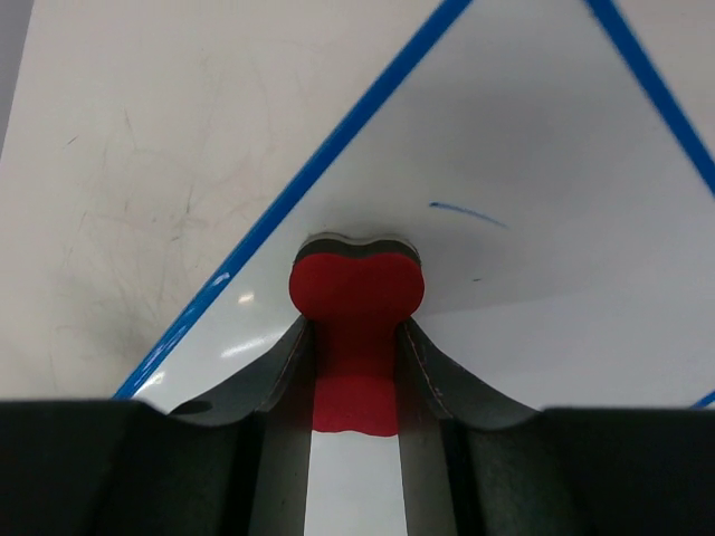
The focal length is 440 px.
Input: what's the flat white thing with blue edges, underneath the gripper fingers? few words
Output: A whiteboard
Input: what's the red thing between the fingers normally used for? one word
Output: Erasing
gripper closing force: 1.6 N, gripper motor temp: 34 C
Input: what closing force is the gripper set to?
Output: The gripper closing force is 1.6 N.
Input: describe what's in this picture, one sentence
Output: A dark two-fingered gripper is at a red, bone-shaped eraser with a dark felt layer, over a blue-edged whiteboard with a few pen marks on a pale, scuffed surface.
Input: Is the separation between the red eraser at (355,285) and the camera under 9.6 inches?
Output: Yes.
